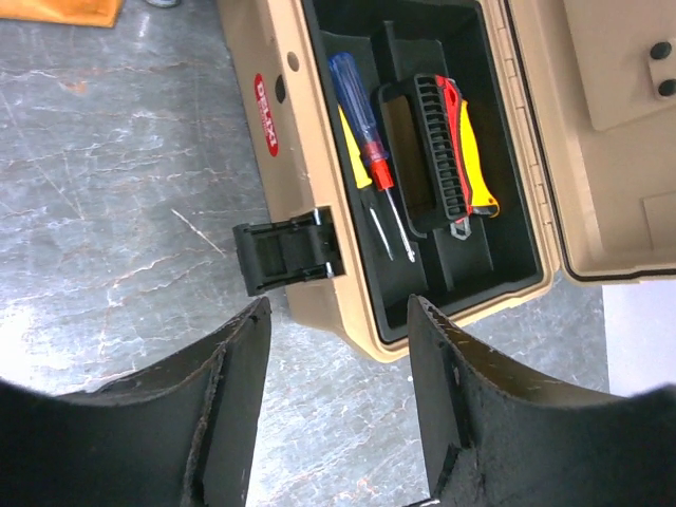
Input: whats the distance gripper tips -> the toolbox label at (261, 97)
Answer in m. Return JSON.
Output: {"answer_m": 0.303}
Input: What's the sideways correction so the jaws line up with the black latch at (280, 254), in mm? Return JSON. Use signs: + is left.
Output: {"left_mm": 45}
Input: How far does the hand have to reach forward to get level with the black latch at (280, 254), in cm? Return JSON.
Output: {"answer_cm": 11.9}
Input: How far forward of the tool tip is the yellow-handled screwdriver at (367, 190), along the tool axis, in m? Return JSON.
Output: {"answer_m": 0.185}
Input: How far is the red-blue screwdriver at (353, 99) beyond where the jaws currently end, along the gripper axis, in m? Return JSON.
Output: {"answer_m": 0.244}
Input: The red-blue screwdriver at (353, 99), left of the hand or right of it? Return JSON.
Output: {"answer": "right"}
